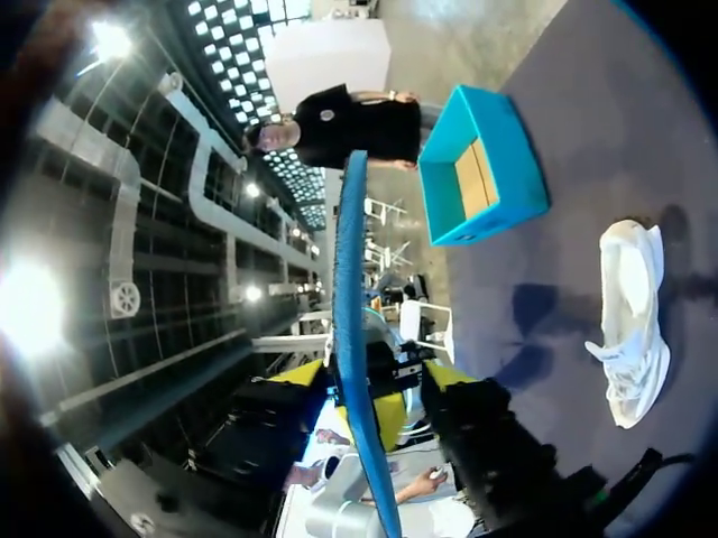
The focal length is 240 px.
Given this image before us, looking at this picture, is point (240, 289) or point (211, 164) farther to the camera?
point (240, 289)

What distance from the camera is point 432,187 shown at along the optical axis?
2.322 ft

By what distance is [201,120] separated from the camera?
3.60 m

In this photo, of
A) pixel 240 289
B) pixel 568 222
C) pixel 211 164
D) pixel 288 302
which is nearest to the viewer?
pixel 568 222

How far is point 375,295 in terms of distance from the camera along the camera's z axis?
3.87 metres

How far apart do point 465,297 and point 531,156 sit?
540 mm

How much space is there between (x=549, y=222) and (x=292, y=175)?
317.59 inches

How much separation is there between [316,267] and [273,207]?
2544 millimetres

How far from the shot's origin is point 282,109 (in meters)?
4.71

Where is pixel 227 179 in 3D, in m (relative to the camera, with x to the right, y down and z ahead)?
(-4.112, -2.668, 5.257)

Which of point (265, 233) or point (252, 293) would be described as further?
point (265, 233)

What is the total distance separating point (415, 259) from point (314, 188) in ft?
16.64

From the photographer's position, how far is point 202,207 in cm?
438.2

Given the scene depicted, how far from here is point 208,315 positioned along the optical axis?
461.4 centimetres

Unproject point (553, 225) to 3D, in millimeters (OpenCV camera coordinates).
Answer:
(347, -97, 356)

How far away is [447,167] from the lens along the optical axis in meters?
0.72

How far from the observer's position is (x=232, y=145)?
511.4 centimetres

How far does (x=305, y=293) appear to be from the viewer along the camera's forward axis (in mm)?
7594

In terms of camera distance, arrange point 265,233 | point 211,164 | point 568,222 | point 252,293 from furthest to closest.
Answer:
point 265,233
point 252,293
point 211,164
point 568,222

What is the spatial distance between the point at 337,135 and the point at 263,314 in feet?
22.61

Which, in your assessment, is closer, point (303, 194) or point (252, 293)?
point (252, 293)

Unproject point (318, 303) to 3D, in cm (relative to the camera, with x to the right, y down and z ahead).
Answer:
(-186.8, 90.9, 759.3)

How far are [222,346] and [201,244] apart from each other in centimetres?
262.9
